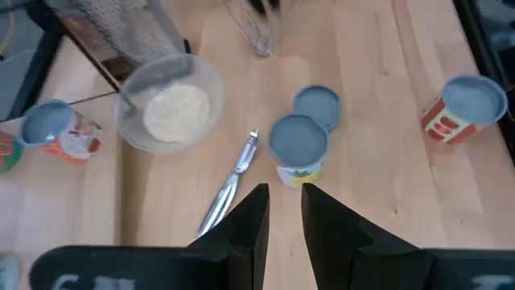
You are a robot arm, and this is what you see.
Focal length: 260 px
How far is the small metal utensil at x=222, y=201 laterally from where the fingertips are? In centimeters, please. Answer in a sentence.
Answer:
Measured left/right from the fingertips, the small metal utensil at x=222, y=201 sits 5.9 cm left.
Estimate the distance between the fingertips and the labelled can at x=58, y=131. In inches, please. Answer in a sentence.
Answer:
The separation between the fingertips and the labelled can at x=58, y=131 measures 12.5 in.
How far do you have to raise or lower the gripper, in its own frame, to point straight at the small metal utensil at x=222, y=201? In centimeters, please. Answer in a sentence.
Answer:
The up/down move of the end effector in its own frame that lines it up with the small metal utensil at x=222, y=201 is 12.5 cm down.
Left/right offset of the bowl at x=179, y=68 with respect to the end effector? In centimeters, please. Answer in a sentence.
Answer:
Measured left/right from the fingertips, the bowl at x=179, y=68 sits 13.7 cm left.
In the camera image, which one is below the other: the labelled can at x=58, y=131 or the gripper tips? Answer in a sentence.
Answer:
The gripper tips appear below the labelled can at x=58, y=131 in the camera image.
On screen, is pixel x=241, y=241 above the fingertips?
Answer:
No.
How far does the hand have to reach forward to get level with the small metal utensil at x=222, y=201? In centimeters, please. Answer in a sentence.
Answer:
The along-axis distance from the fingertips to the small metal utensil at x=222, y=201 works out to 19.5 cm.
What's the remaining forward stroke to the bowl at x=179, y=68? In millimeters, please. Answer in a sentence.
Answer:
Along the gripper's pointing direction, the bowl at x=179, y=68 lies ahead of the fingertips by 328 mm.
